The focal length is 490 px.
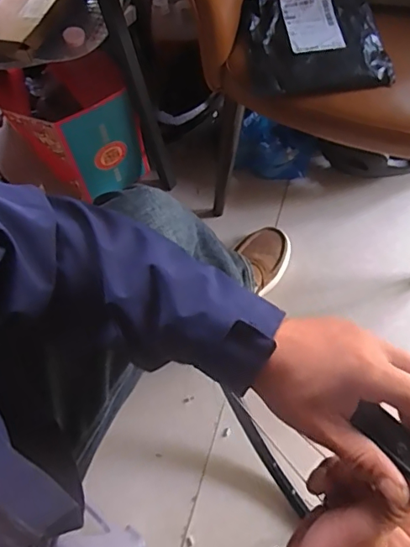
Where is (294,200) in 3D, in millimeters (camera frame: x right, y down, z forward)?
(198, -167, 1076)

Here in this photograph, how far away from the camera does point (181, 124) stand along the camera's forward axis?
39.52 inches

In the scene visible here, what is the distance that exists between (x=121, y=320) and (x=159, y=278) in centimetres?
4.5

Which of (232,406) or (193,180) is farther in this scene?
(193,180)

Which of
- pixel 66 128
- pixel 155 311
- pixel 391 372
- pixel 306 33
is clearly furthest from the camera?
pixel 66 128

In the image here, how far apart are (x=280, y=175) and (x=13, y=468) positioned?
0.89 metres

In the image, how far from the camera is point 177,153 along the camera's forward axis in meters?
1.06

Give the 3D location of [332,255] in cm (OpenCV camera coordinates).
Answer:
(25.9, -4.4, 102.3)

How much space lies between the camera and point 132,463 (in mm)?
894

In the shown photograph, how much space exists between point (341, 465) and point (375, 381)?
92 millimetres

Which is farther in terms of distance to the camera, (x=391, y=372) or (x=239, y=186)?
(x=239, y=186)

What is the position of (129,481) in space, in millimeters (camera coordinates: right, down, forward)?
(-124, 325, 885)

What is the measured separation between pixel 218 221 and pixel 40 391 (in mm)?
655

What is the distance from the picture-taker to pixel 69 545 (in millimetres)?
616

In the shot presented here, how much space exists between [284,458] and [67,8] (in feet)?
2.63

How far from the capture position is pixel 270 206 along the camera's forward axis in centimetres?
106.8

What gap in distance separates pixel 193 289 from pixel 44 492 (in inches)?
6.50

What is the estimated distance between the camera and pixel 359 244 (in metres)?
1.03

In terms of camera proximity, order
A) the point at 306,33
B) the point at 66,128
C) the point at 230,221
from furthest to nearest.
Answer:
the point at 230,221 → the point at 66,128 → the point at 306,33

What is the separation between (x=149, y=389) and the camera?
0.93 metres

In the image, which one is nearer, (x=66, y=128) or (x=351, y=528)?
(x=351, y=528)

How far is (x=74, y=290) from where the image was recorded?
40.0 centimetres

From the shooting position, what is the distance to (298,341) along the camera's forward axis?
0.39 m
